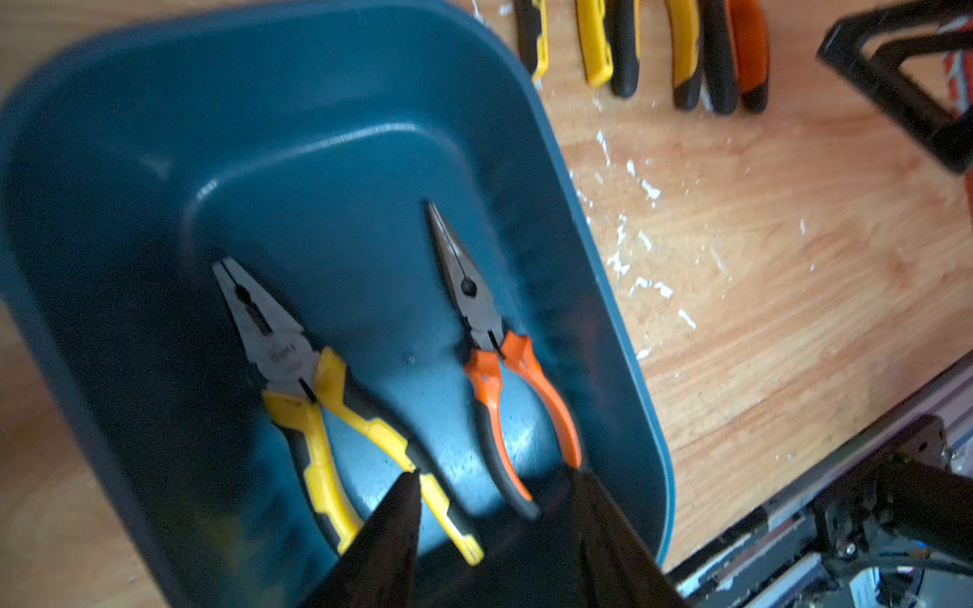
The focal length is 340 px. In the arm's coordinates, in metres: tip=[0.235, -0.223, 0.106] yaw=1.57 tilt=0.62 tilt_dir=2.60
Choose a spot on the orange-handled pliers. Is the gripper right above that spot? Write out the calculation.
Orange-handled pliers: at (494, 345)
Going straight down, the gripper lands at: (432, 408)
Error right in the picture ≈ 0.031 m
Error up in the picture ≈ 0.030 m
Picture right, in the arm's axes = (cos(yaw), sin(yaw)) = (cos(1.57), sin(1.57)) = (0.001, 1.000)
Picture up, in the arm's axes = (-sin(yaw), cos(yaw)) = (-1.000, 0.001)
Move = error right × picture right + error up × picture up = 0.031 × (0.001, 1.000) + 0.030 × (-1.000, 0.001) = (-0.030, 0.031) m
Target = tip + move = (0.235, -0.223) + (-0.030, 0.031) = (0.205, -0.192) m
Distance to move = √((-0.030)² + 0.031²) = 0.043 m
Lined up (within 0.02 m)? 0.043 ≥ 0.02, so no
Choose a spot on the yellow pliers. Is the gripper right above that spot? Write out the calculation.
Yellow pliers: at (309, 378)
Going straight down, the gripper lands at: (432, 408)
Error right in the picture ≈ -0.056 m
Error up in the picture ≈ 0.020 m
Picture right, in the arm's axes = (cos(yaw), sin(yaw)) = (cos(1.57), sin(1.57)) = (0.001, 1.000)
Picture up, in the arm's axes = (-sin(yaw), cos(yaw)) = (-1.000, 0.001)
Move = error right × picture right + error up × picture up = -0.056 × (0.001, 1.000) + 0.020 × (-1.000, 0.001) = (-0.020, -0.056) m
Target = tip + move = (0.235, -0.223) + (-0.020, -0.056) = (0.215, -0.279) m
Distance to move = √((-0.020)² + (-0.056)²) = 0.059 m
Lined up (within 0.02 m)? 0.059 ≥ 0.02, so no
